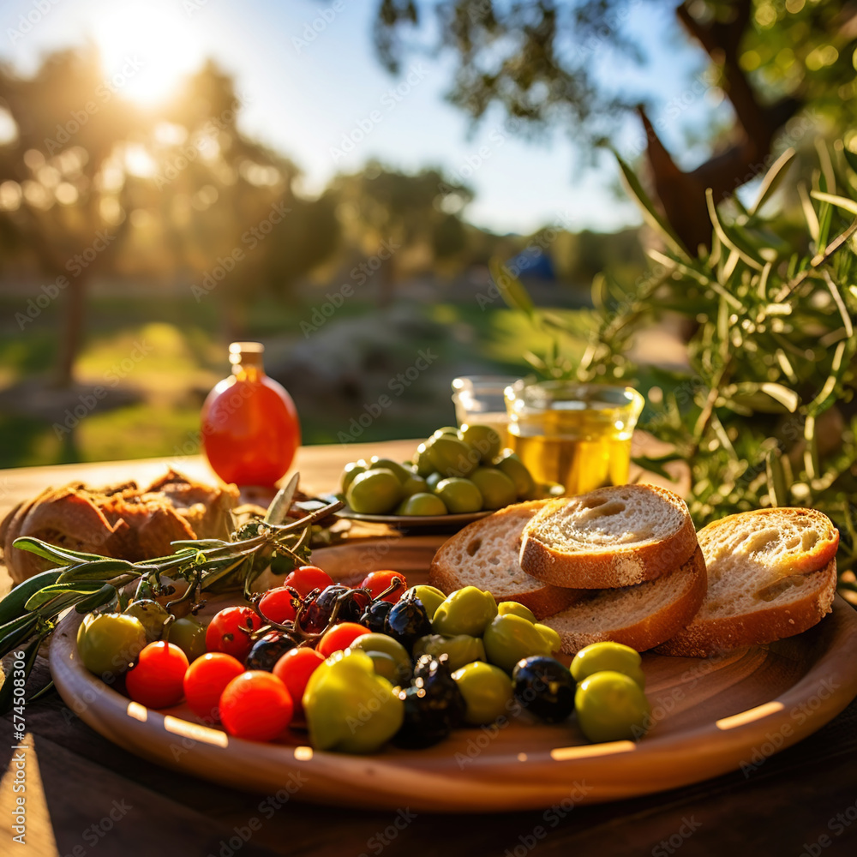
**The red glass bottle seen at (249,422), length end to end in meters?**
roughly 0.087 m

**Compute the real length of the toasted baguette slice seen at (609,538). Give it in meters.**
roughly 0.075 m

**Determine whether the green olive seen at (611,707) is narrower than 0.041 m. (yes/no)**
yes

**What's the range from the camera to the red glass bottle seen at (249,422) in meters?**
roughly 0.708 m

